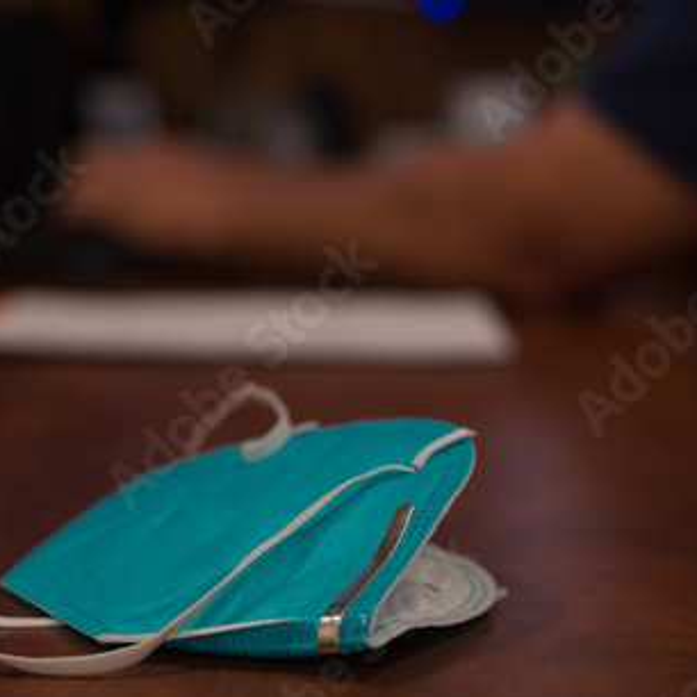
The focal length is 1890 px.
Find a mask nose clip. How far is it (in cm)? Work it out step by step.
Position in the image: (361, 581)
Endpoints: (317, 650), (411, 506)
Size in pixels = √((411 − 317)² + (650 − 506)²) = 172 px
Real size ≈ 5.1 cm
Depth = focal length × real size ÷ size in pixels = 1890 × 5.1 ÷ 172 = 56.0 cm
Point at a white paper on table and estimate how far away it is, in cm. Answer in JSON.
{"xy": [244, 326], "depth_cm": 104.5}
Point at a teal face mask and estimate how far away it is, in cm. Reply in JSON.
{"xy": [247, 550], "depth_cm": 59.6}
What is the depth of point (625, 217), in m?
1.22
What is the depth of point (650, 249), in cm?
122.9
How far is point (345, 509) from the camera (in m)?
0.60
